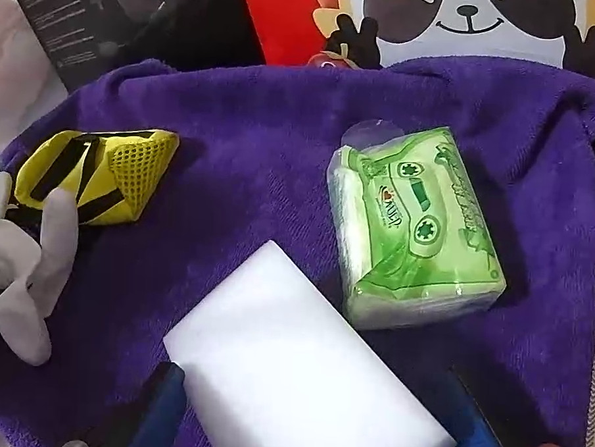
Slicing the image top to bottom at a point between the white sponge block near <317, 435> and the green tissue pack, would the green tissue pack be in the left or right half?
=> Right
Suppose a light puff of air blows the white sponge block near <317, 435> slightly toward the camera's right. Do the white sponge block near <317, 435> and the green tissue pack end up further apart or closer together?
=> Closer together
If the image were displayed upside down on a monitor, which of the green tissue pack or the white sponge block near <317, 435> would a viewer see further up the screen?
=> The white sponge block
